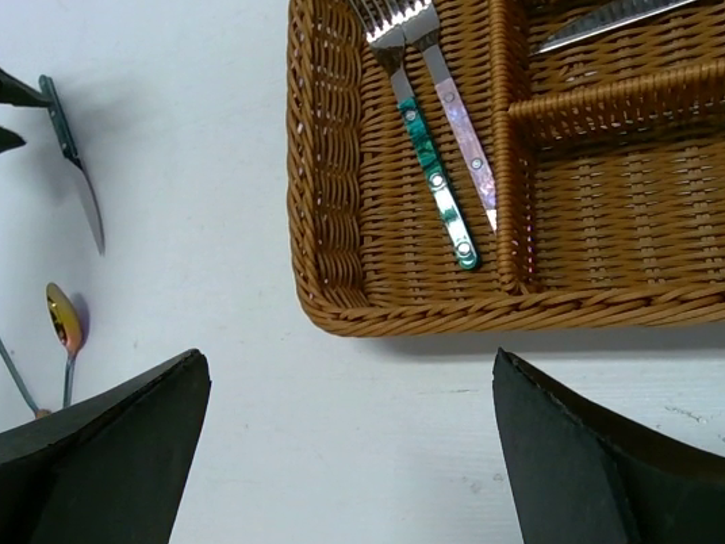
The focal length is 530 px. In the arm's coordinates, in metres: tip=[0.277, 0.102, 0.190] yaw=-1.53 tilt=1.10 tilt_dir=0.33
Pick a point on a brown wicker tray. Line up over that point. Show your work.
Brown wicker tray: pixel (644, 145)
Where the gripper would land: (515, 370)
Error right in the image ≈ 0.074 m
Error up in the image ≈ 0.115 m
Image right, in the arm's axes = (cos(yaw), sin(yaw)) = (cos(-1.53), sin(-1.53)) = (0.041, -0.999)
Image up, in the arm's axes = (-sin(yaw), cos(yaw)) = (0.999, 0.041)
Move = error right * image right + error up * image up = 0.074 * (0.041, -0.999) + 0.115 * (0.999, 0.041) = (0.118, -0.069) m
Goal = tip + move = (0.277, 0.102) + (0.118, -0.069) = (0.395, 0.033) m
Length of the move = sqrt(0.118^2 + (-0.069)^2) = 0.137 m
Already lined up (within 0.02 m)? 0.137 >= 0.02, so no
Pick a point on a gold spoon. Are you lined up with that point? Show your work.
Gold spoon: pixel (64, 315)
Where the gripper would land: (515, 370)
Error right in the image ≈ -0.404 m
Error up in the image ≈ 0.050 m
Image right, in the arm's axes = (cos(yaw), sin(yaw)) = (cos(-1.53), sin(-1.53)) = (0.041, -0.999)
Image up, in the arm's axes = (-sin(yaw), cos(yaw)) = (0.999, 0.041)
Move = error right * image right + error up * image up = -0.404 * (0.041, -0.999) + 0.050 * (0.999, 0.041) = (0.033, 0.406) m
Goal = tip + move = (0.277, 0.102) + (0.033, 0.406) = (0.310, 0.508) m
Length of the move = sqrt(0.033^2 + 0.406^2) = 0.407 m
Lined up (within 0.02 m)? 0.407 >= 0.02, so no
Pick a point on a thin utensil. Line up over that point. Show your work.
Thin utensil: pixel (386, 37)
Where the gripper would land: (515, 370)
Error right in the image ≈ -0.070 m
Error up in the image ≈ 0.216 m
Image right, in the arm's axes = (cos(yaw), sin(yaw)) = (cos(-1.53), sin(-1.53)) = (0.041, -0.999)
Image up, in the arm's axes = (-sin(yaw), cos(yaw)) = (0.999, 0.041)
Move = error right * image right + error up * image up = -0.070 * (0.041, -0.999) + 0.216 * (0.999, 0.041) = (0.213, 0.079) m
Goal = tip + move = (0.277, 0.102) + (0.213, 0.079) = (0.490, 0.181) m
Length of the move = sqrt(0.213^2 + 0.079^2) = 0.227 m
Already lined up (within 0.02 m)? 0.227 >= 0.02, so no
